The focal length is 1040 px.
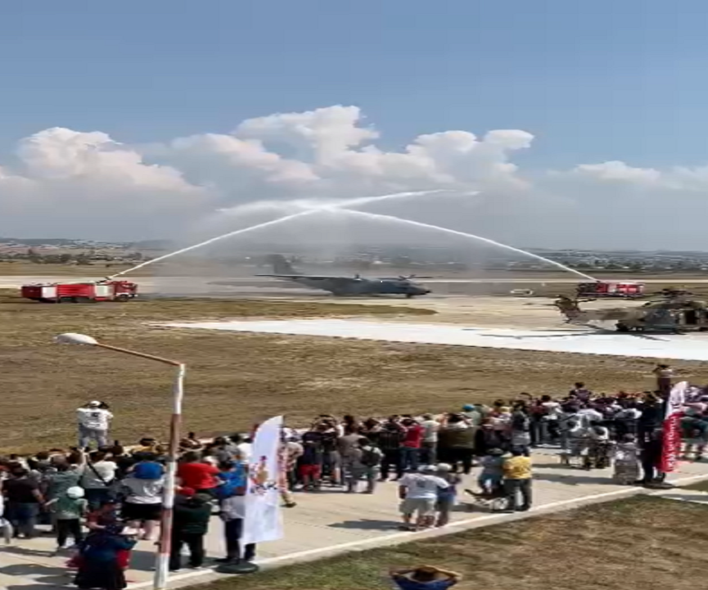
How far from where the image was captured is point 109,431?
25648 mm

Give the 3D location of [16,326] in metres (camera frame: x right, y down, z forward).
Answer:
(-18.07, 1.72, 55.66)

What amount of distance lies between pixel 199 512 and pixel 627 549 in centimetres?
688

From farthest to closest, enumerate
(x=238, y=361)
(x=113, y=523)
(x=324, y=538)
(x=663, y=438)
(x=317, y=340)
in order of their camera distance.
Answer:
(x=317, y=340) → (x=238, y=361) → (x=663, y=438) → (x=324, y=538) → (x=113, y=523)

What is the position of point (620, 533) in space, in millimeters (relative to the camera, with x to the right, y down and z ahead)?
(4475, 4009, 17486)

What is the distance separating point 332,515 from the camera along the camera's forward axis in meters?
18.2

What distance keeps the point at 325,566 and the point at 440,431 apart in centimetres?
700

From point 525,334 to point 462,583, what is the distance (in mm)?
43983

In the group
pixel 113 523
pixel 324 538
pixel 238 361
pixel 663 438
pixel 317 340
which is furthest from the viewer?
pixel 317 340

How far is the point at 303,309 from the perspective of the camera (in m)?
75.9

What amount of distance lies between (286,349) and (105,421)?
25078mm

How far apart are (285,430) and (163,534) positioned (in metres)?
8.46

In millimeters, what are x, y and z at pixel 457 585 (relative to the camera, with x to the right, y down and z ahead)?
(1424, 4015, 14344)

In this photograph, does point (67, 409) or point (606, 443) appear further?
point (67, 409)

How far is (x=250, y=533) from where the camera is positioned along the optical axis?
14279 mm

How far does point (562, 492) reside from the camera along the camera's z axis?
67.6 feet

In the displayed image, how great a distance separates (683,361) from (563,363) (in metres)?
5.38

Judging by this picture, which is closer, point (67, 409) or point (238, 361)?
point (67, 409)

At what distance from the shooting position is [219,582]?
14.2 m

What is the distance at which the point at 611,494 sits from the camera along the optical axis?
2041 cm

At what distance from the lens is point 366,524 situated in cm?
1755

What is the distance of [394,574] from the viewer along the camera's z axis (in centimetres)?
1183

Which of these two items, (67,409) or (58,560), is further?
(67,409)
